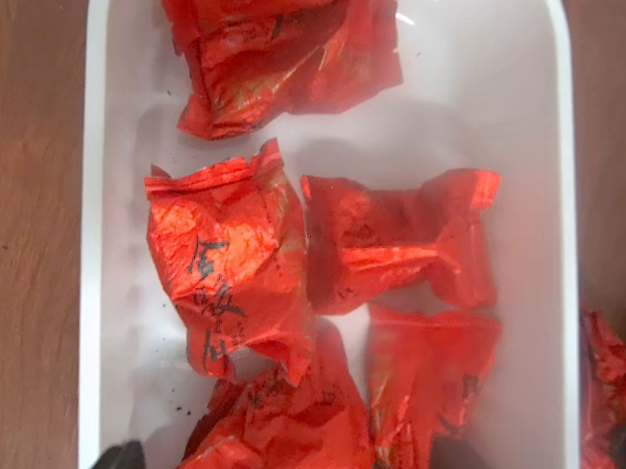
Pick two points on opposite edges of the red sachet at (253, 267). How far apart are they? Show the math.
Physical size ≈ 5.2 cm
Edge pixels: (165, 288), (304, 256)
Apparent size = √((304 − 165)² + (288 − 256)²) = 143 px
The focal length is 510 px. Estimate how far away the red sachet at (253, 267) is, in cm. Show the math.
Distance = focal length × physical size / apparent size = 510 × 5.2 / 143 = 18.5 cm
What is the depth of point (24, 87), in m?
0.221
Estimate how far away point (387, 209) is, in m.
0.214
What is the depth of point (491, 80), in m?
0.228
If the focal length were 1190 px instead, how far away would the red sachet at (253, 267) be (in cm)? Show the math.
Distance = focal length × physical size / apparent size = 1190 × 5.2 / 143 = 43.3 cm
